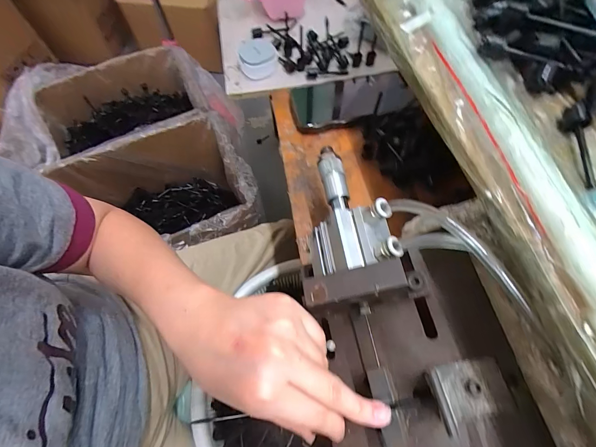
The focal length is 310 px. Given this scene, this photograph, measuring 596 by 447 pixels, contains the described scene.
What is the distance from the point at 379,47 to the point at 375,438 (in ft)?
1.548

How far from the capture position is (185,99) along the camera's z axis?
96.5cm

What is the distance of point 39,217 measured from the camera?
0.781ft

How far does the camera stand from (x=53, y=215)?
24.5 cm

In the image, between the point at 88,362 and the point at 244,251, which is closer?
the point at 88,362

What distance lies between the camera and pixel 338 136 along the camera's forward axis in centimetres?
39.5

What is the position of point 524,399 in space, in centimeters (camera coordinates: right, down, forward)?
(15.5, 12.0, 20.9)

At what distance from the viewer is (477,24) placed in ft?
0.824

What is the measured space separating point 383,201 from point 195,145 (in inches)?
26.53

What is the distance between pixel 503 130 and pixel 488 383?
0.174 m

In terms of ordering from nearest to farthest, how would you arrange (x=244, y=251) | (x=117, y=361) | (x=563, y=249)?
1. (x=563, y=249)
2. (x=117, y=361)
3. (x=244, y=251)

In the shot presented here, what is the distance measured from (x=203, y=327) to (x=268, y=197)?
1.024 metres

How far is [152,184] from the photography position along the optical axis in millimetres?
873

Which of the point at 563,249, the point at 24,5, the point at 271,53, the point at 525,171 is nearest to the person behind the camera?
the point at 563,249

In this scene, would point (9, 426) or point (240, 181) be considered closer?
point (9, 426)

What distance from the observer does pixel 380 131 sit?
37.9 centimetres

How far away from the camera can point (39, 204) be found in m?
0.239

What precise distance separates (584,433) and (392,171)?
0.875ft

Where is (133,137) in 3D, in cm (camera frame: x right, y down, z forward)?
(-40.3, -21.2, 74.9)

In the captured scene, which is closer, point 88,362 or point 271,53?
point 88,362

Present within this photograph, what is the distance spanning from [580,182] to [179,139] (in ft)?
2.540

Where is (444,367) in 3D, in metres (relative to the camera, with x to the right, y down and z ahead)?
(0.109, 0.108, 0.228)

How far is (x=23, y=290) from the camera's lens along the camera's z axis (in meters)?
0.218
